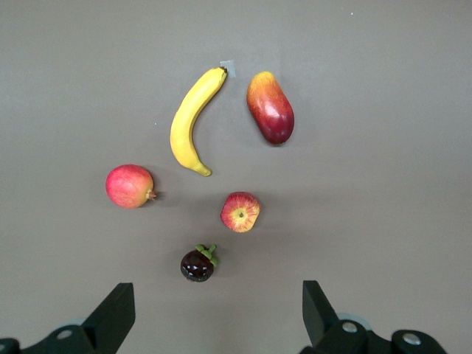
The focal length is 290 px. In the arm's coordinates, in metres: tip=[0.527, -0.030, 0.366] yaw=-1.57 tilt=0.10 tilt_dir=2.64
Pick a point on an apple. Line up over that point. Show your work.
Apple: pixel (241, 208)
Going straight down, the gripper lands at: (242, 178)
Offset right in the picture: about 0.000 m
Offset up in the picture: about -0.041 m
Picture right, in the arm's axes = (cos(yaw), sin(yaw)) = (cos(-1.57), sin(-1.57)) = (0.001, -1.000)
Picture up, in the arm's axes = (-sin(yaw), cos(yaw)) = (1.000, 0.001)
Move = offset right * picture right + offset up * picture up = 0.000 * (0.001, -1.000) + (-0.041) * (1.000, 0.001) = (-0.041, 0.000) m
Target = tip + move = (0.527, -0.030) + (-0.041, 0.000) = (0.486, -0.030) m
Length of the move = sqrt((-0.041)^2 + 0.000^2) = 0.041 m
Already lined up (within 0.02 m)? 0.041 >= 0.02, so no
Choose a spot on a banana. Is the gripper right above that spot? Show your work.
Banana: pixel (209, 84)
Going straight down, the gripper lands at: (242, 178)
Offset right in the picture: about -0.052 m
Offset up in the picture: about 0.165 m
Picture right, in the arm's axes = (cos(yaw), sin(yaw)) = (cos(-1.57), sin(-1.57)) = (0.001, -1.000)
Picture up, in the arm's axes = (-sin(yaw), cos(yaw)) = (1.000, 0.001)
Move = offset right * picture right + offset up * picture up = -0.052 * (0.001, -1.000) + 0.165 * (1.000, 0.001) = (0.165, 0.052) m
Target = tip + move = (0.527, -0.030) + (0.165, 0.052) = (0.692, 0.022) m
Length of the move = sqrt(0.165^2 + 0.052^2) = 0.173 m
Lined up (within 0.02 m)? 0.173 >= 0.02, so no
